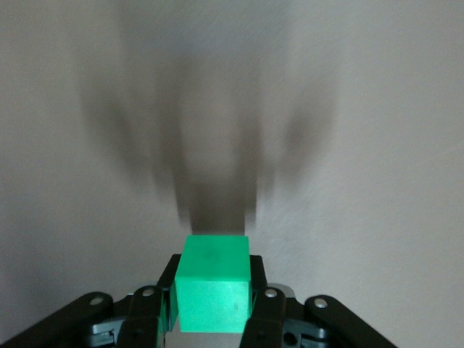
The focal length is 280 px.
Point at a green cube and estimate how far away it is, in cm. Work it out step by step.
Pixel: (214, 283)
Endpoints: (213, 235), (213, 332)
Apparent size = 332 − 235 = 97 px
True size ≈ 4.6 cm
Depth = focal length × true size ÷ apparent size = 280 × 4.6 ÷ 97 = 13.3 cm
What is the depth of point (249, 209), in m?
0.184
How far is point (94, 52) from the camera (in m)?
0.160
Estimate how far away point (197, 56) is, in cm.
15.6
